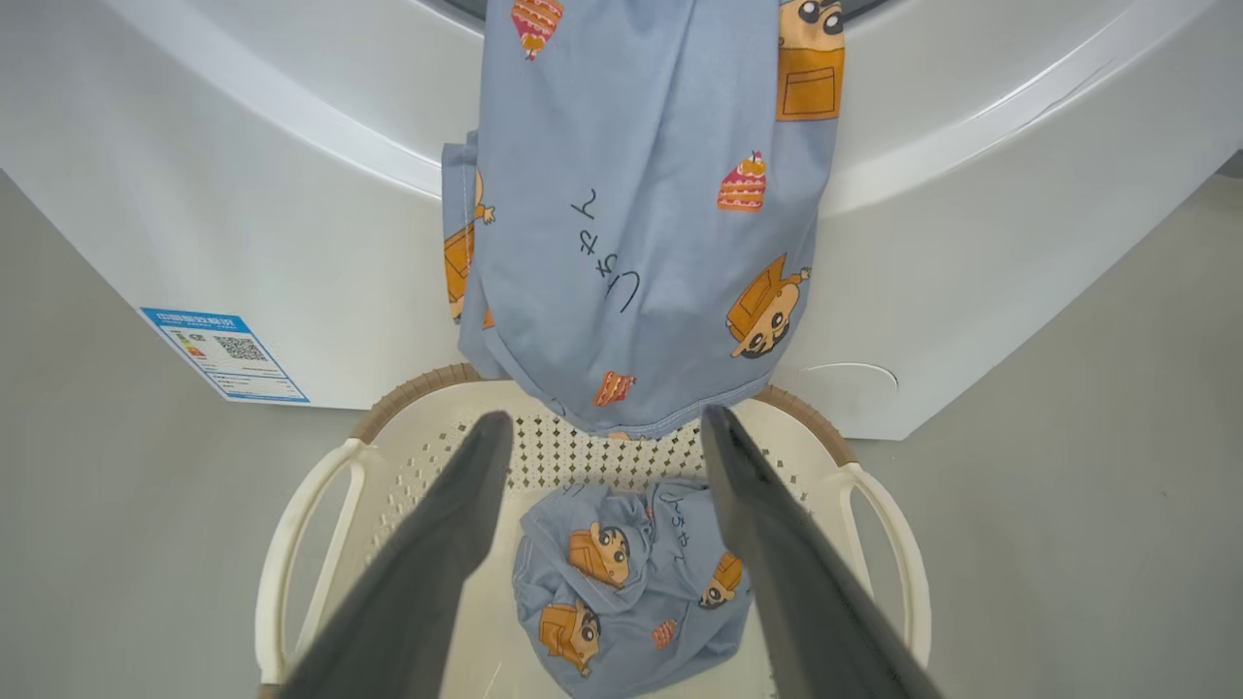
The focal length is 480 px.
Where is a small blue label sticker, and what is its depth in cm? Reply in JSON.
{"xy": [214, 338], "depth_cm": 30.6}
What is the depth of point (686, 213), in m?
0.186
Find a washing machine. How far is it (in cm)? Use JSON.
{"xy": [226, 127], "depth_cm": 19.1}
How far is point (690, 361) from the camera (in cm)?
22.1
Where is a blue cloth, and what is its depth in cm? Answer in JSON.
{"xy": [636, 187], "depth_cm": 18.0}
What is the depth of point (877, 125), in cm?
21.1
